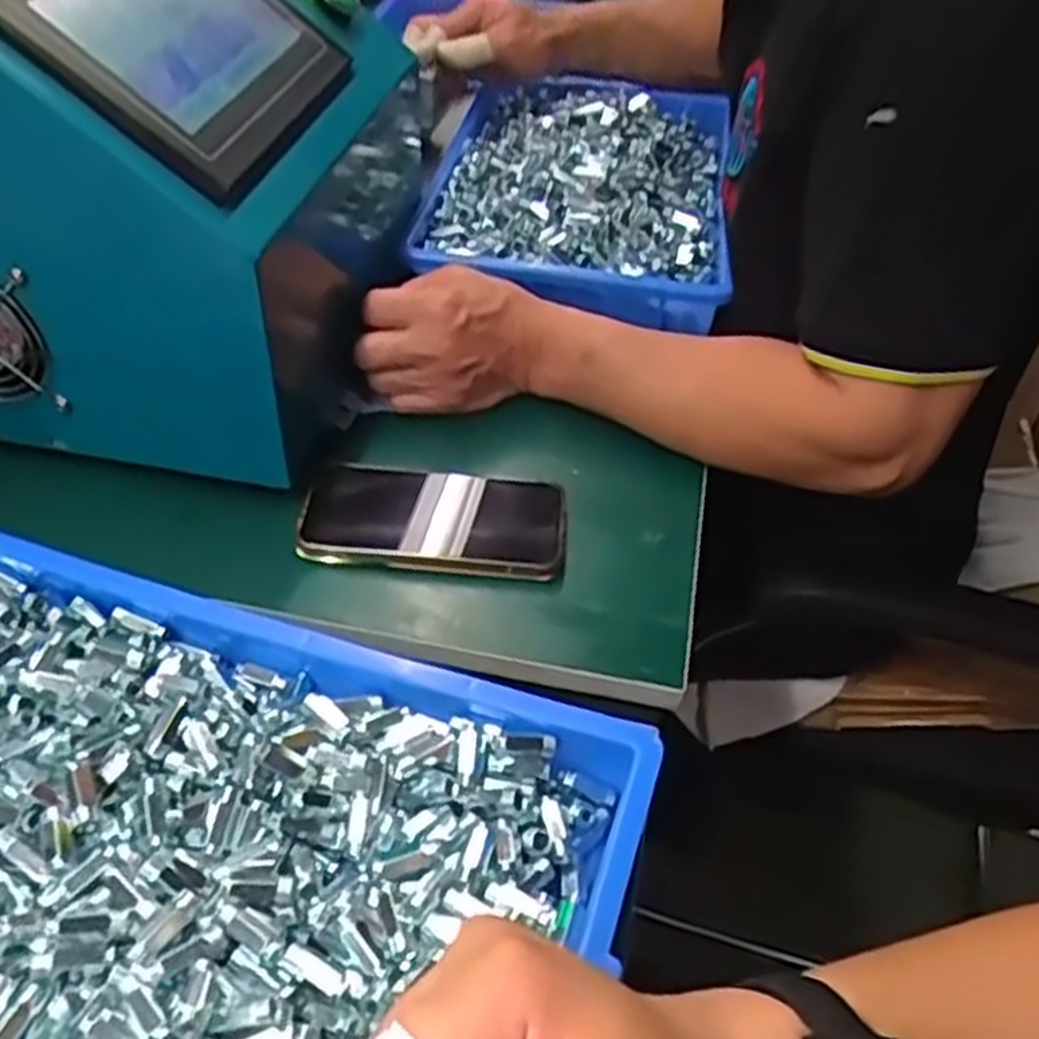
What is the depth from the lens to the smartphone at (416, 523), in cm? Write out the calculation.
Opposite edges: (301, 509), (566, 534)
Real size across the view ≈ 15.7 cm
Size in pixels = √((566 − 301)² + (534 − 509)²) = 266 px
Focal length ≈ 960 px
Distance from the camera = focal length × real size ÷ size in pixels = 960 × 15.7 ÷ 266 = 56.7 cm
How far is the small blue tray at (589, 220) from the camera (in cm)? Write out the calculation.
Opposite edges: (406, 243), (728, 243)
Real size across the view ≈ 27.1 cm
Size in pixels = 728 − 406 = 322 px
Distance from the camera = focal length × real size ÷ size in pixels = 960 × 27.1 ÷ 322 = 80.8 cm
